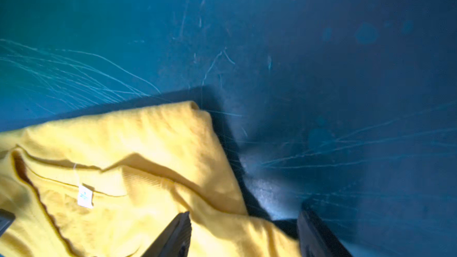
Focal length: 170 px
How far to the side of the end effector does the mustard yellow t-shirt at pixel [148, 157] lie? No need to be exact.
6 centimeters left, roughly.
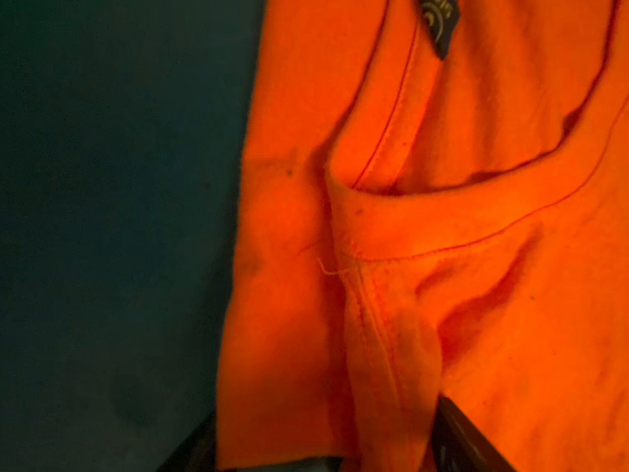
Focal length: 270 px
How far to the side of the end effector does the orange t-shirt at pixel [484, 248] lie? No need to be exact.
5 centimeters right, roughly.
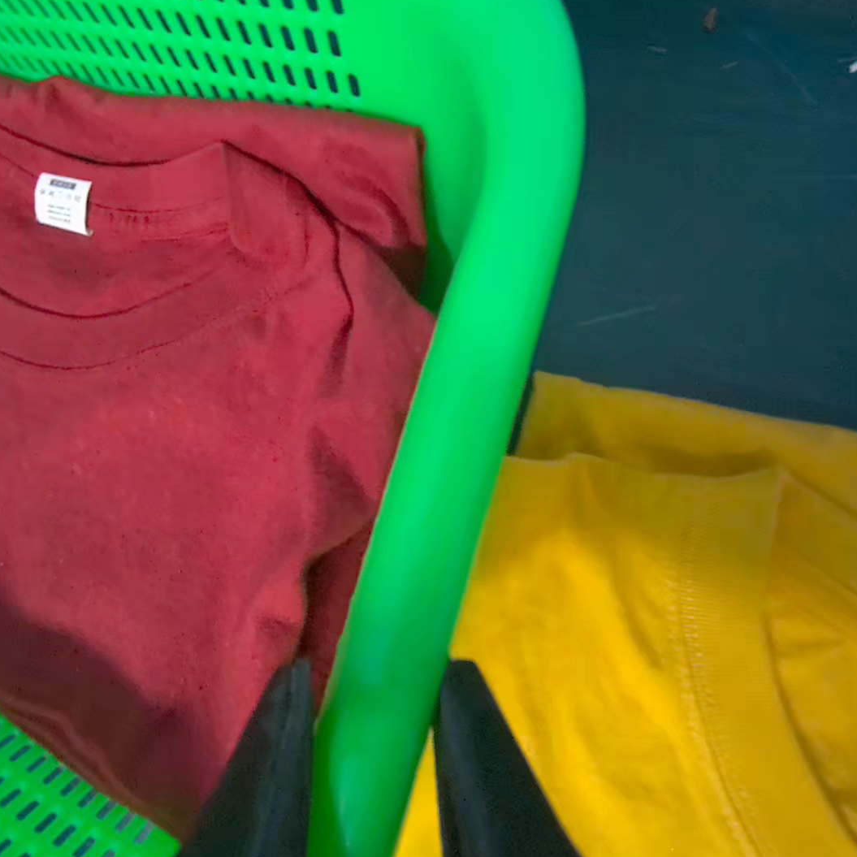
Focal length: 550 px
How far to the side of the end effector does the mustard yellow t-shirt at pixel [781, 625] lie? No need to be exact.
11 centimeters right, roughly.
